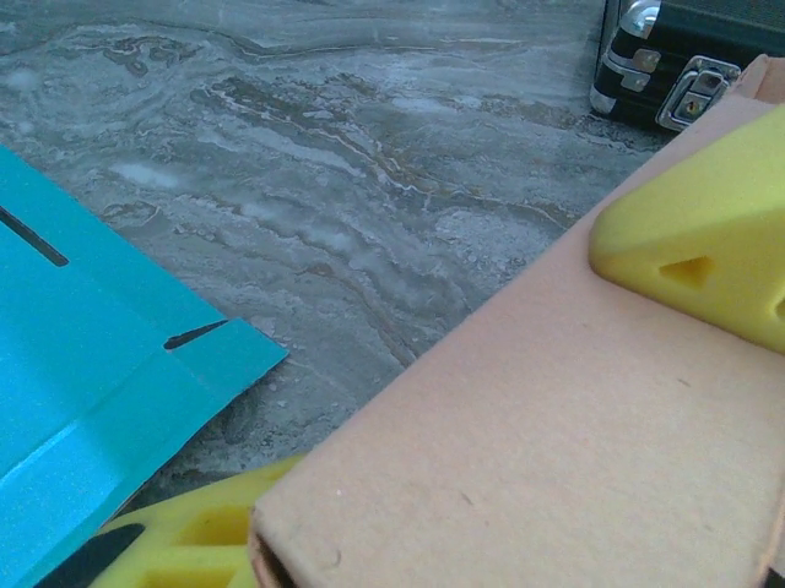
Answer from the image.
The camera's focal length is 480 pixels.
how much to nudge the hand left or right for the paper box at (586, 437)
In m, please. right 0.019 m
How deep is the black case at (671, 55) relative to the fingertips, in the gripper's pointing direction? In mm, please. 220 mm
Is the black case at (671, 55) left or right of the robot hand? right
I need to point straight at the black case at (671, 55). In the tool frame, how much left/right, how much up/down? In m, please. right 0.143 m, up 0.078 m
